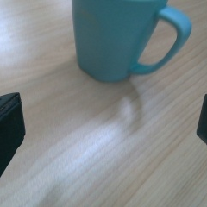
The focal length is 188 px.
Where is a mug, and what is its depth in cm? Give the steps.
Position in the image: (119, 39)
Edges: (75, 41), (185, 41)
Size in pixels = 185 - 75 = 110 px
Real size ≈ 10.4 cm
Distance = focal length * real size / size in pixels = 188 * 10.4 / 110 = 17.8 cm
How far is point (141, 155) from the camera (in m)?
0.17
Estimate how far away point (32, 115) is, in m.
0.18
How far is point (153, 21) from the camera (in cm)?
15.7
